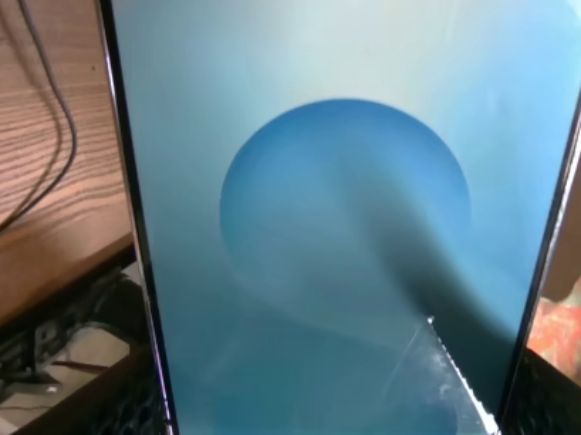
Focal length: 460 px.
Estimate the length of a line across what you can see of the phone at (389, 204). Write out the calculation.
Actual size ≈ 6.5 cm
Edges: (131, 204), (561, 204)
Apparent size = 561 - 131 = 430 px
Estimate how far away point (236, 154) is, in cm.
6.6
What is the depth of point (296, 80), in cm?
6.3
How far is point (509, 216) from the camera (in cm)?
7.0
